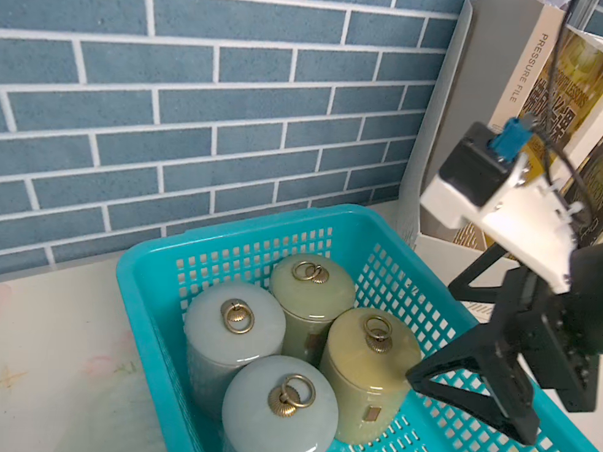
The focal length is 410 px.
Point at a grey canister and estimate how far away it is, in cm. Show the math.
Location: (278, 399)
Opposite edges: (224, 437), (334, 434)
Apparent size = sqrt((334 - 224)^2 + (437 - 434)^2) = 110 px
Actual size ≈ 7.2 cm
Distance from the camera = focal length * actual size / apparent size = 410 * 7.2 / 110 = 26.8 cm
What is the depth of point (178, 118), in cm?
44.2
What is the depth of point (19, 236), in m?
0.436
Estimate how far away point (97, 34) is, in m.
0.361
